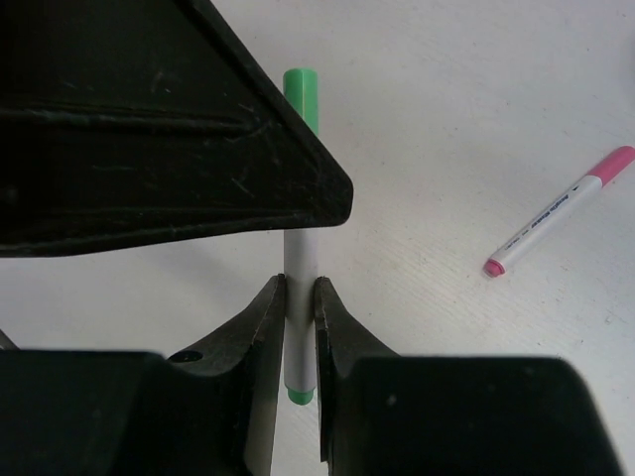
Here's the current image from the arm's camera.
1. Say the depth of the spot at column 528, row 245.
25.6 cm
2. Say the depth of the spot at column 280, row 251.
29.2 cm
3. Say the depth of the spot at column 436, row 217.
27.5 cm
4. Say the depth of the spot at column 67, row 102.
7.2 cm
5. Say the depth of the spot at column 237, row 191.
9.2 cm
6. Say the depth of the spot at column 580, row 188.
25.2 cm
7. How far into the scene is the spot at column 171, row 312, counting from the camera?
29.9 cm
